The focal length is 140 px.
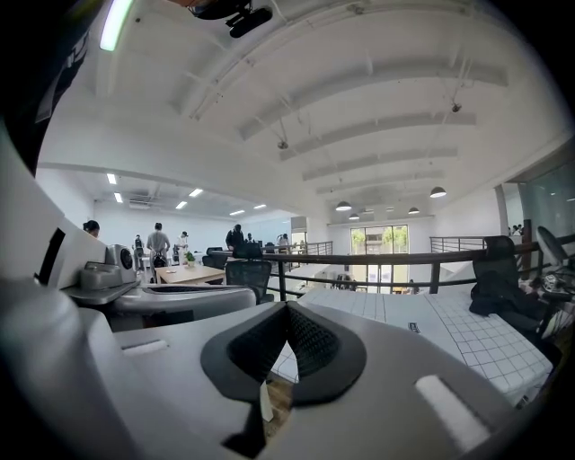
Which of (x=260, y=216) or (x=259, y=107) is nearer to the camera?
(x=259, y=107)

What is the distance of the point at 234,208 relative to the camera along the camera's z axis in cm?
628.5

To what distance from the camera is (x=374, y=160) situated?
146.51 inches

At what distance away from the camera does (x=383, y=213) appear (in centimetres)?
545.9

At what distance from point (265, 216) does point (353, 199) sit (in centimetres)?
438.1

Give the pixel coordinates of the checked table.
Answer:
(423, 322)

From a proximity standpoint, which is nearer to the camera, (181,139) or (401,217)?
(181,139)

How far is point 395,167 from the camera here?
12.410ft

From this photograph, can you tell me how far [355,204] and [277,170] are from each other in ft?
13.950

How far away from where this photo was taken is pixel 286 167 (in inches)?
170.69

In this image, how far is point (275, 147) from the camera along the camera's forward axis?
3.318 metres

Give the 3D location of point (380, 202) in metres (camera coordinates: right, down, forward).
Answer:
(4.311, -1.365, 5.555)

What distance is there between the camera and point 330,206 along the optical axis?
6.946 metres

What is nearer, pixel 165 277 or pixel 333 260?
pixel 333 260

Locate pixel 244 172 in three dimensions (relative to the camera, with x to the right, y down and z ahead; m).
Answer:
(-1.049, -1.446, 3.042)

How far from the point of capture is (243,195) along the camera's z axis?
9.979 feet

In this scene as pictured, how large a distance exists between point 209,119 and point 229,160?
0.942 m

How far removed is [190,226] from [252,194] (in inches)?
176.02
